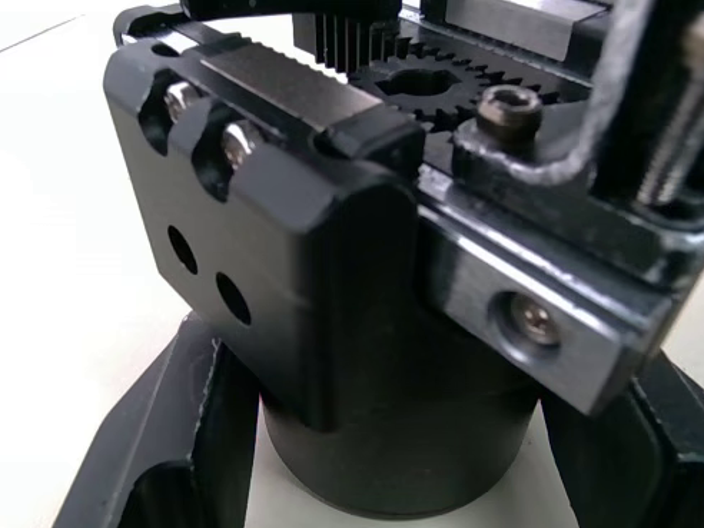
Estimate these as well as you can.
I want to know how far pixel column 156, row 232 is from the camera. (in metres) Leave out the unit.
0.065
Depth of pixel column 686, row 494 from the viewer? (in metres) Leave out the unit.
0.059
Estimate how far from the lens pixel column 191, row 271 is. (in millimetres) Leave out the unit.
63
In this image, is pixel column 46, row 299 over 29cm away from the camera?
No
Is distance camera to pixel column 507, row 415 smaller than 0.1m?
Yes
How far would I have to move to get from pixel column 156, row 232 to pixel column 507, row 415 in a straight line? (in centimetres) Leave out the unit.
5.0
